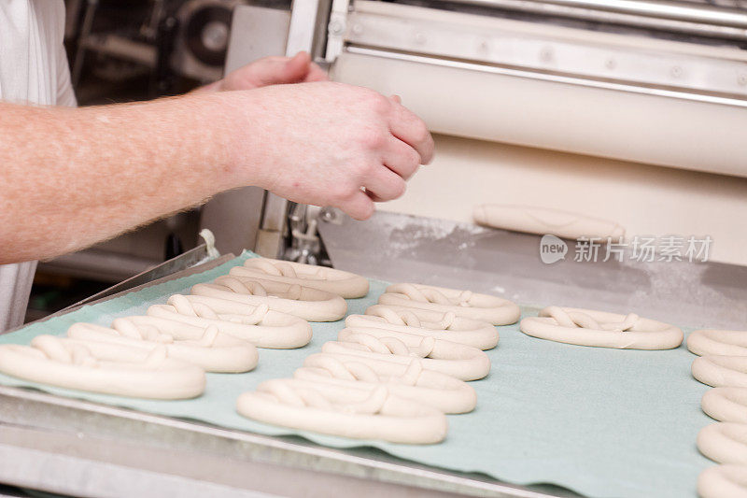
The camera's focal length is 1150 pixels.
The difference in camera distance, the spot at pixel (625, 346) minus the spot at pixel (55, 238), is 17 centimeters.
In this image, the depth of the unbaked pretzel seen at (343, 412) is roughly 66 centimeters.
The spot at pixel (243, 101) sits 83 centimeters from the camera.
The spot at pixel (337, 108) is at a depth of 84 centimeters.
